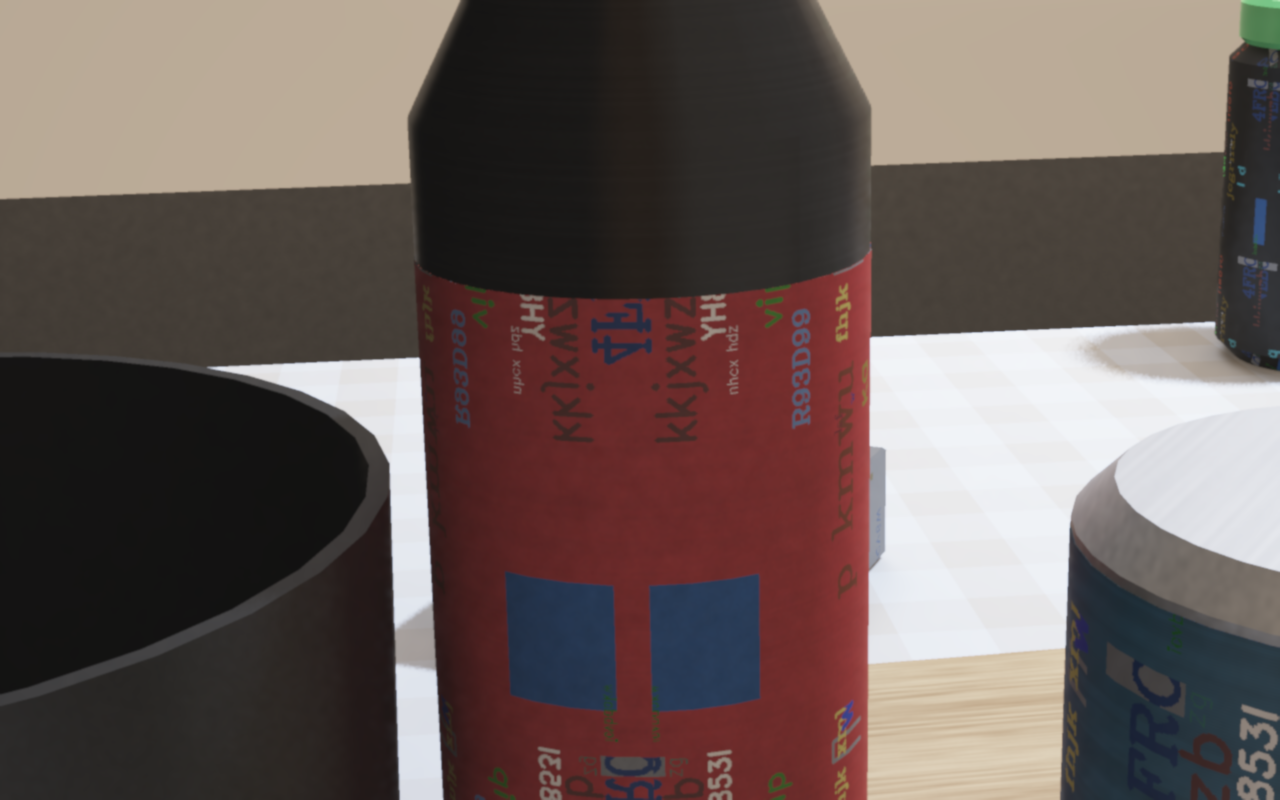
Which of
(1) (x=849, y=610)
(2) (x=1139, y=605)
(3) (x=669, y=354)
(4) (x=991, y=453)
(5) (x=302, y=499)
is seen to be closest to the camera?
(2) (x=1139, y=605)

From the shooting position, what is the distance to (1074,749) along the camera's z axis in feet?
0.676

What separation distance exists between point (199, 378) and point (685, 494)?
0.105 metres

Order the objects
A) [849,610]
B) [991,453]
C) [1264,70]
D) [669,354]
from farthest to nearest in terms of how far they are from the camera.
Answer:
1. [1264,70]
2. [991,453]
3. [849,610]
4. [669,354]

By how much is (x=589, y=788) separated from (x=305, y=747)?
0.053m

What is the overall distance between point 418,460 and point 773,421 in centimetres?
34.0

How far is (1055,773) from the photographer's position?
417mm

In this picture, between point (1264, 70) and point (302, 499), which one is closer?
point (302, 499)

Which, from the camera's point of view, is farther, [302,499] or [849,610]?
[302,499]

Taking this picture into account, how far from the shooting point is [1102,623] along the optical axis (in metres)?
0.196

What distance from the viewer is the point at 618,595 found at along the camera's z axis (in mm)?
296

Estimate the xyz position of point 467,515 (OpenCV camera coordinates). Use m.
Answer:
(-0.025, 0.016, 0.305)

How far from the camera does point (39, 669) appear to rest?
0.386 metres

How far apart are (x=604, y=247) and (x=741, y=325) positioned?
2.2cm

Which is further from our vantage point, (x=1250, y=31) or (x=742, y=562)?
(x=1250, y=31)

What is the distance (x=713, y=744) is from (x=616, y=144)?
8.7cm

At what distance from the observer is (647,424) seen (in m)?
0.289

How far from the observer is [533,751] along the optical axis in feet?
1.010

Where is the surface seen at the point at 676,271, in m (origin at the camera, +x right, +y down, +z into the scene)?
(0.005, -0.017, 0.284)

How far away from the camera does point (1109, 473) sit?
8.25 inches

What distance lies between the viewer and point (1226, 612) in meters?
0.182

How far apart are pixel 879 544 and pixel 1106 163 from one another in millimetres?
4469

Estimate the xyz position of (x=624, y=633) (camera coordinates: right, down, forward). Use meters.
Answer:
(-0.002, 0.032, 0.298)
